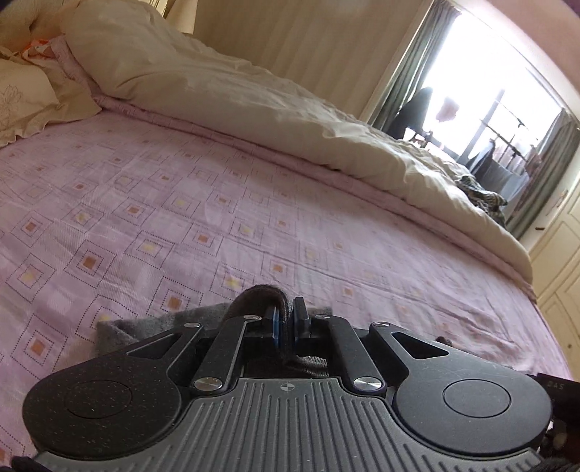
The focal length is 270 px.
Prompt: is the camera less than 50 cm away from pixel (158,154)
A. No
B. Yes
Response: B.

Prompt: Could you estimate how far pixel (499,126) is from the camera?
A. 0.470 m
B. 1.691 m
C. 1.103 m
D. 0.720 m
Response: B.

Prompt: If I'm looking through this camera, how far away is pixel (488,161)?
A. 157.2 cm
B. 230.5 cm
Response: A.

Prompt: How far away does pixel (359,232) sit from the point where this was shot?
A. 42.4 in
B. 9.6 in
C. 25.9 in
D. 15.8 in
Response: D.

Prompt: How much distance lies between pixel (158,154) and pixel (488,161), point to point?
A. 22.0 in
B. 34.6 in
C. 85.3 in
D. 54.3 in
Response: C.

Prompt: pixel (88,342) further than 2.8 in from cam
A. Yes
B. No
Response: A.

